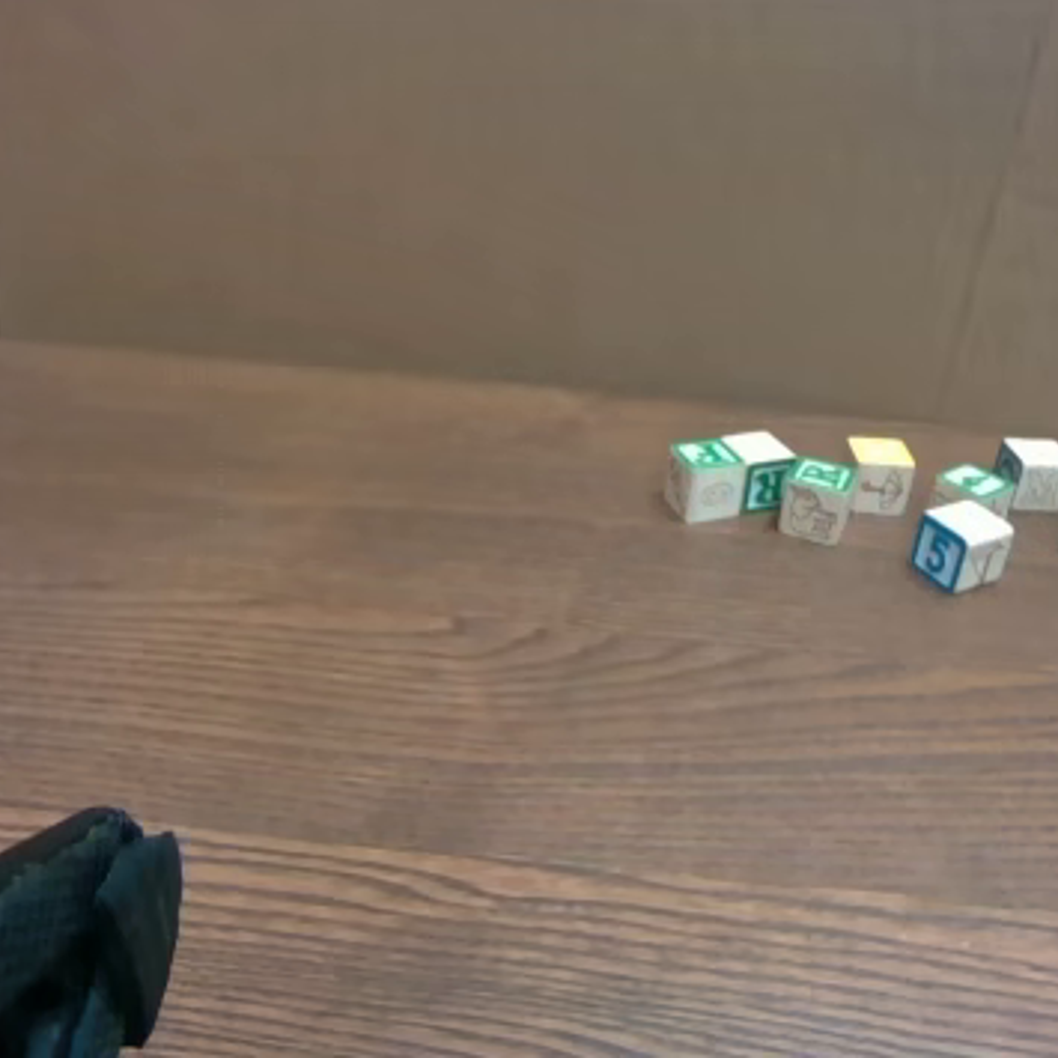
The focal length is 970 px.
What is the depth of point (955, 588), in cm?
44.6
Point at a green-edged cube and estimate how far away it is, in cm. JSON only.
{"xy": [815, 511], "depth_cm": 47.1}
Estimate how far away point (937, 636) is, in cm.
42.1
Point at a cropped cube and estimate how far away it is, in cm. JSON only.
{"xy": [961, 552], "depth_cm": 43.7}
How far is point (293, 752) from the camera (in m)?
0.332
